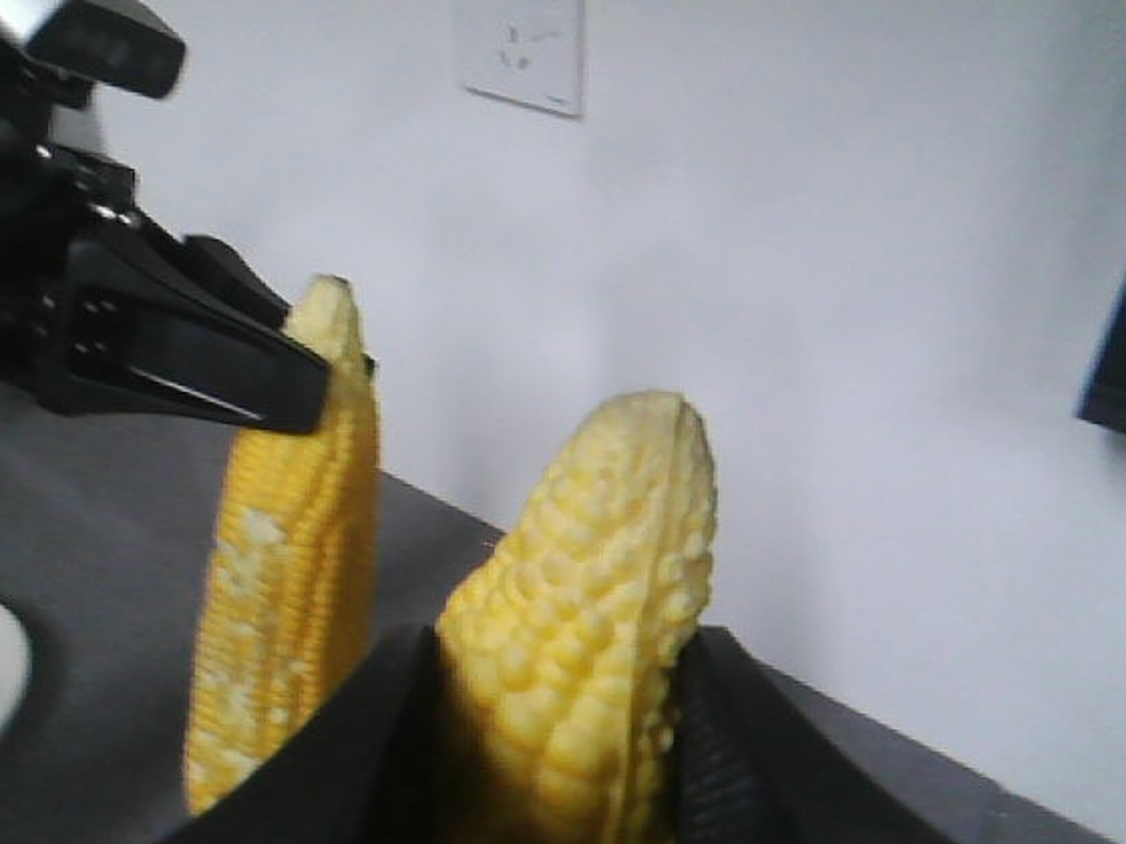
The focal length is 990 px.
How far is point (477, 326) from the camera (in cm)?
71.2
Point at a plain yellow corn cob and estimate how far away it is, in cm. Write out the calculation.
Position in the image: (282, 638)
Endpoints: (216, 536), (372, 563)
Span in the image = sqrt((372 - 216)^2 + (563 - 536)^2) = 158 px
Physical span ≈ 4.8 cm
Depth = focal length * physical span / span in the image = 990 * 4.8 / 158 = 30.1 cm
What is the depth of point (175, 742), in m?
0.65
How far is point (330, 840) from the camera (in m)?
0.07
